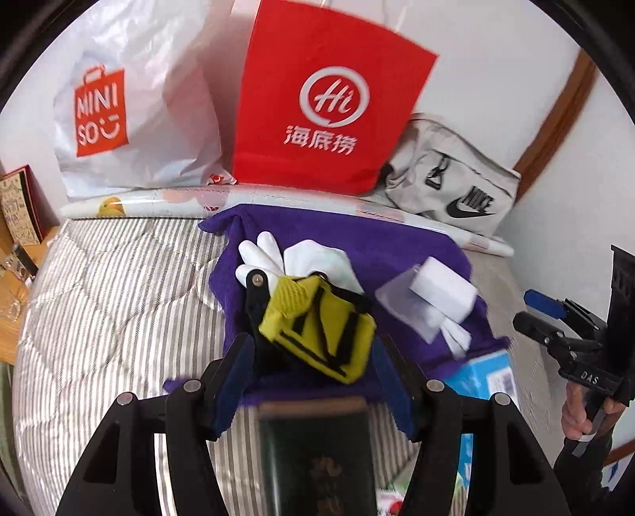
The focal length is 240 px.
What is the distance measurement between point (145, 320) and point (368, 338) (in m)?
0.22

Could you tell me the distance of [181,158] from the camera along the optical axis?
0.24 meters

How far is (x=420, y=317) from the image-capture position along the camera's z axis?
0.27m

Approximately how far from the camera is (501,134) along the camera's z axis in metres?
0.39

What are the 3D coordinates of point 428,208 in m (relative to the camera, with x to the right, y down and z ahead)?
(0.196, -0.115, 0.375)

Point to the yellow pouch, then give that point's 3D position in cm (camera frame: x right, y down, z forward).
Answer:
[322,330], at (0.7, 4.6, 20.3)

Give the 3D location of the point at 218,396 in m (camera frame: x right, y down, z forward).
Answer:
(-0.032, 0.041, 0.071)

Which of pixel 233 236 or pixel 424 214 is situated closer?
pixel 233 236

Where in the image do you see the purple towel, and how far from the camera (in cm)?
(349, 238), 30.8 cm

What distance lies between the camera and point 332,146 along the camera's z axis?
0.993ft

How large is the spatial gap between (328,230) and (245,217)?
102mm

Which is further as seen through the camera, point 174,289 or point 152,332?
point 174,289

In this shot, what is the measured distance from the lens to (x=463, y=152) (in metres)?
0.32

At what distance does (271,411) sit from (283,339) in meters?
0.06

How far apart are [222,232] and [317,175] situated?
0.533 feet

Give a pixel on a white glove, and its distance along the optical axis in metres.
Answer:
(314, 262), 0.240 metres

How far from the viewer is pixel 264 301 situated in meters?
0.21

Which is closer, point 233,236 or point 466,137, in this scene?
point 233,236

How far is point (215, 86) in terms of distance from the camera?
0.23m

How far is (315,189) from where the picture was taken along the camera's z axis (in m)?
0.36
